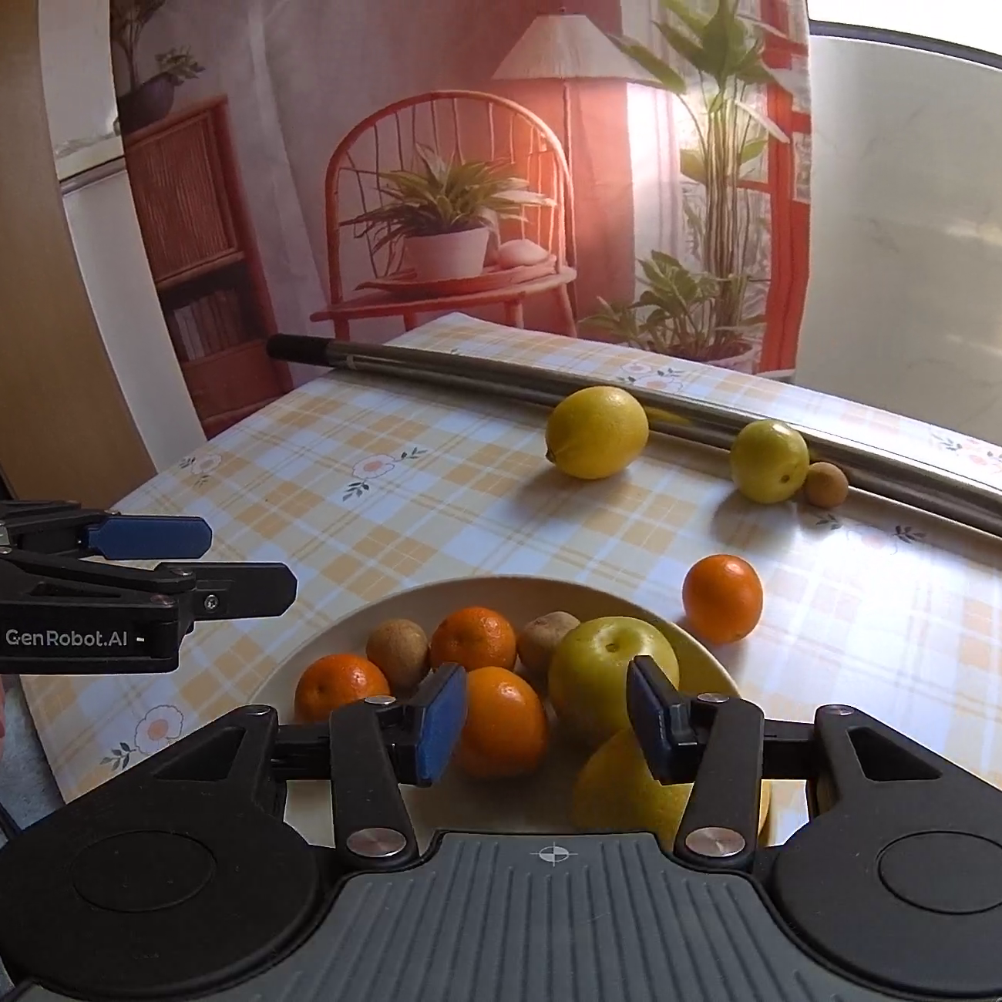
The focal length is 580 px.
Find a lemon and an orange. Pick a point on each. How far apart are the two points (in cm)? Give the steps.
Lemon: at (596, 432), depth ≈ 32.1 cm
Orange: at (721, 586), depth ≈ 23.5 cm
Difference in the image plane ≈ 9.2 cm
Depth difference = 32.1 - 23.5 = 8.6 cm
Straight-line distance = √(difference in the image plane² + depth difference²) = √(9.2² + 8.6²) = 12.6 cm
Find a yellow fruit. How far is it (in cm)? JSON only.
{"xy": [627, 787], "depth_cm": 14.1}
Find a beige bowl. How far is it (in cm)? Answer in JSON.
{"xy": [420, 596], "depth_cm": 24.7}
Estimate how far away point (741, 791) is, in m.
0.07
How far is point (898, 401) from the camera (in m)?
1.21
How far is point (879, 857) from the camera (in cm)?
4.9
